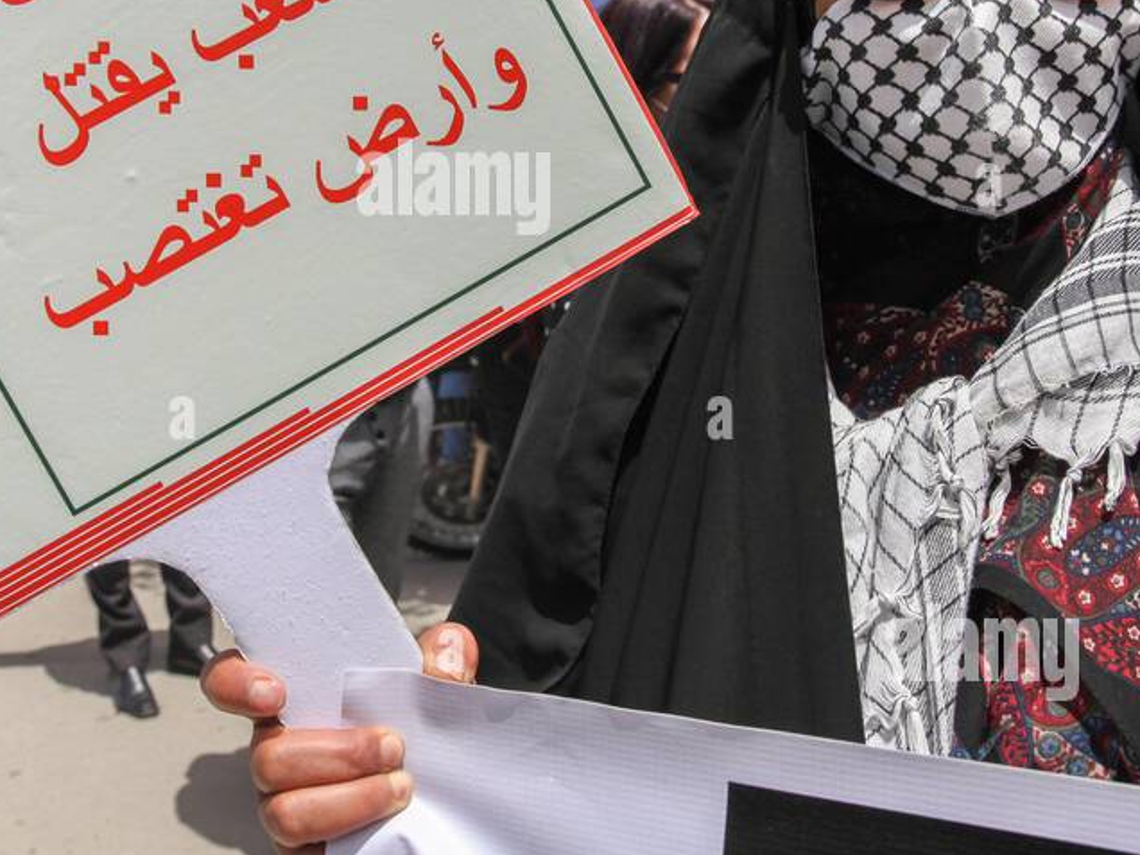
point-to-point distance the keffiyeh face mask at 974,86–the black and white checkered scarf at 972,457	6.6 inches
